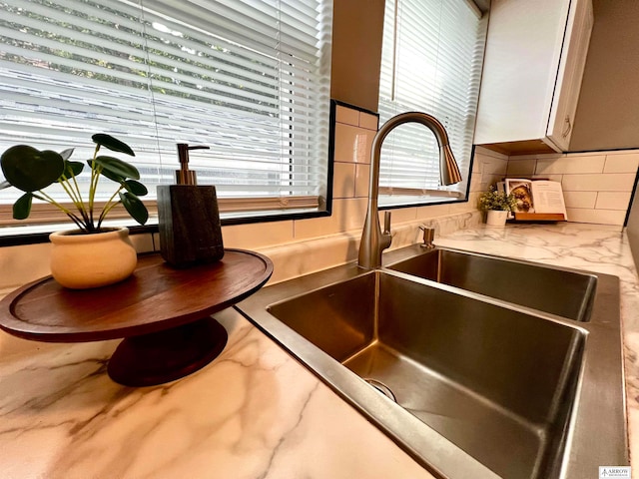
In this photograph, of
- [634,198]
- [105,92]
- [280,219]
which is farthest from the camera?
[634,198]

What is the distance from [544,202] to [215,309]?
6.89ft

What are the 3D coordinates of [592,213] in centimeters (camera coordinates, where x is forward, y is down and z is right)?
(175, -17, 171)

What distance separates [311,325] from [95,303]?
43 centimetres

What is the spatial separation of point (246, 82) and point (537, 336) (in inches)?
34.0

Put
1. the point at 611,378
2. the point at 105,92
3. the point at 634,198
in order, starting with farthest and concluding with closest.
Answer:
the point at 634,198, the point at 105,92, the point at 611,378

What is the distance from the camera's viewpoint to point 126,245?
16.2 inches

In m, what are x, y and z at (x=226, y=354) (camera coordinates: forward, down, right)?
(0.42, 0.18, -0.14)

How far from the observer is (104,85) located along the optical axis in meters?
0.52

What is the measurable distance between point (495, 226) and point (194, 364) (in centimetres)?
177

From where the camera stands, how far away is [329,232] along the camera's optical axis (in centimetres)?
89

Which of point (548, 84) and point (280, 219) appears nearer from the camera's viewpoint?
point (280, 219)

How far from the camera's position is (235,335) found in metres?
0.48

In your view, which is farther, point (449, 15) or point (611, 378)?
point (449, 15)

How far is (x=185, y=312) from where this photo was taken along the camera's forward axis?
325 mm

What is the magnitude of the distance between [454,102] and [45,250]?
5.72 feet

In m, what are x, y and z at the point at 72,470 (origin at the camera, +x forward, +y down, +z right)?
(0.25, 0.21, -0.22)

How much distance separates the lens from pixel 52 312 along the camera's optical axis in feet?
1.06

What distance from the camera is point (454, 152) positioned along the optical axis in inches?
63.8

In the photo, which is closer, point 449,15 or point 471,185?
point 449,15

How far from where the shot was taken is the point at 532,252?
103 cm

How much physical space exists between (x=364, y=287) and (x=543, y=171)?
1869 mm

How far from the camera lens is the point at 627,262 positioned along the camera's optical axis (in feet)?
3.00
